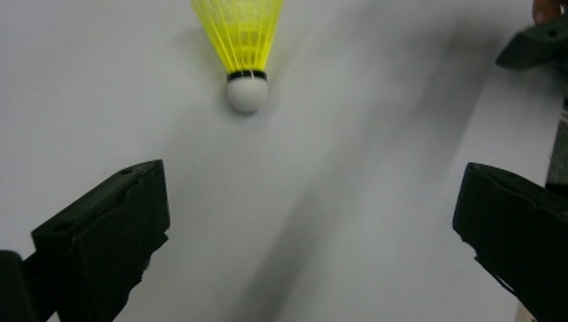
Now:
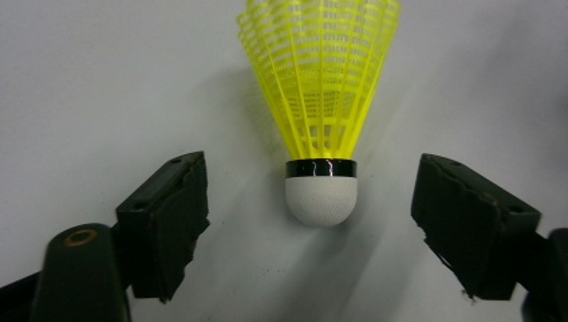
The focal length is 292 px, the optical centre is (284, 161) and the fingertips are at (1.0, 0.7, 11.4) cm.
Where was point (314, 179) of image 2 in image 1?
[241, 80]
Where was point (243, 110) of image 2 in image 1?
[202, 57]
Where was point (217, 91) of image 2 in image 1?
[183, 45]
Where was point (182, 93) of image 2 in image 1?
[161, 47]
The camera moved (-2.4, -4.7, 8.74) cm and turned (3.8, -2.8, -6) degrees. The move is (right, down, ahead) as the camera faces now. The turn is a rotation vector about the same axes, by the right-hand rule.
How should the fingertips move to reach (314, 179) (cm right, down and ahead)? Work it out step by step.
Same point in image 1: (241, 80)
Lens distortion: small
Corrected for the turn = (241, 80) rotated by (-3.8, 2.8, 6) degrees = (264, 98)
Disparity in y = 98 - 179 = -81 px
Pixels from centre = 98 - 161 = -63 px
Depth = (focal length · move down - pixels from centre · move ahead) / disparity = (292 · (-4.7) - (-63) · 8.74) / (-81) = (-1372.4 - (-550.62)) / (-81) = -821.78 / (-81) = 10.1 cm
Right of the camera = (x - centre x) · depth / focal length = (314 - 284) · 10.1 / 292 = 1.0 cm
Down from the camera = (y - centre y) · depth / focal length = (179 - 161) · 10.1 / 292 = 0.6 cm
Offset = (right, down, depth) - fingertips = (1.0, 0.6, 10.1) - (1.0, 0.7, 11.4) = (0.0, -0.1, -1.3) cm
If I closed now, would that point be between the fingertips? yes
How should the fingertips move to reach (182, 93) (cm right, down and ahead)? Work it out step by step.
Same point in image 1: (161, 47)
Lens distortion: small
Corrected for the turn = (161, 47) rotated by (-3.8, 2.8, 6) degrees = (191, 60)
Disparity in y = 60 - 93 = -33 px
Pixels from centre = 60 - 161 = -101 px
Depth = (focal length · move down - pixels from centre · move ahead) / disparity = (292 · (-4.7) - (-101) · 8.74) / (-33) = (-1372.4 - (-882.74)) / (-33) = -489.66 / (-33) = 14.8 cm
Right of the camera = (x - centre x) · depth / focal length = (182 - 284) · 14.8 / 292 = -5.2 cm
Down from the camera = (y - centre y) · depth / focal length = (93 - 161) · 14.8 / 292 = -3.4 cm
Offset = (right, down, depth) - fingertips = (-5.2, -3.4, 14.8) - (1.0, 0.7, 11.4) = (-6.2, -4.1, 3.4) cm
If I closed now, would that point be between the fingertips? no
